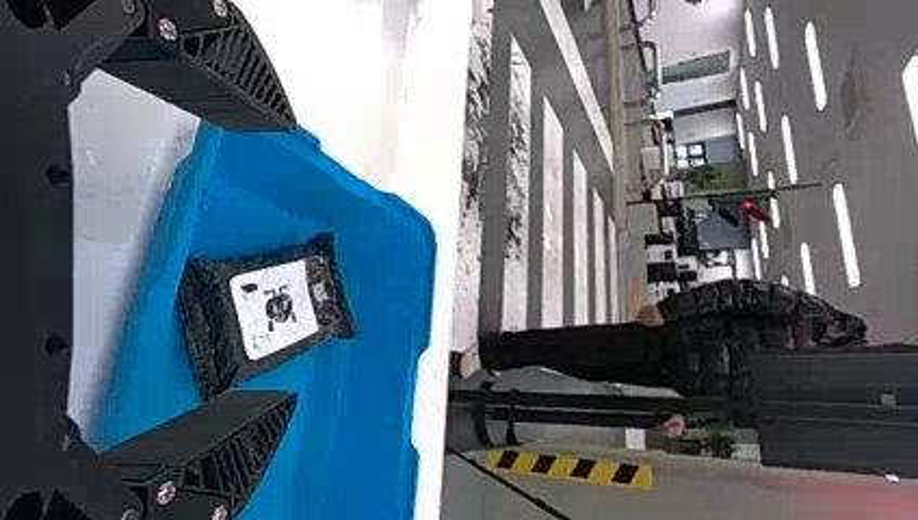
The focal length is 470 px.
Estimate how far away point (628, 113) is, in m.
7.316
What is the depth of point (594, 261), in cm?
503.6
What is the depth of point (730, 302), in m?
1.986
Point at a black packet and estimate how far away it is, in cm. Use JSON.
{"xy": [263, 302], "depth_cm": 31.3}
